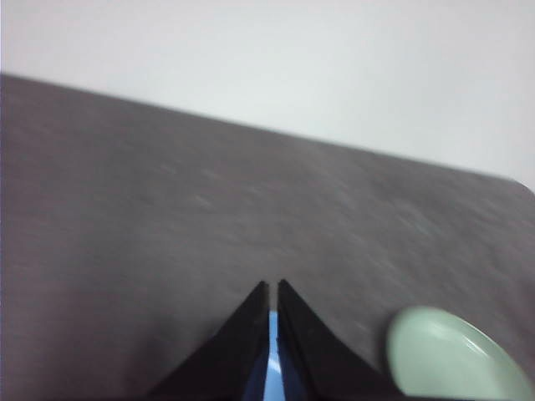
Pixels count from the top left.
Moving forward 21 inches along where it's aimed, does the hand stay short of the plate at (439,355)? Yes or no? No.
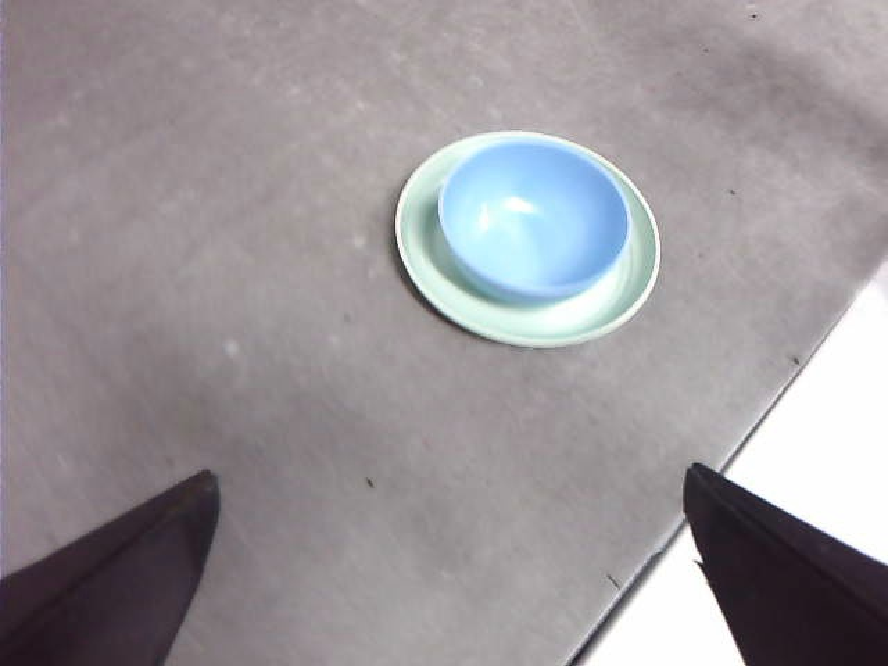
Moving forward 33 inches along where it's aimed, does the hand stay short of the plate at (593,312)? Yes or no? No.
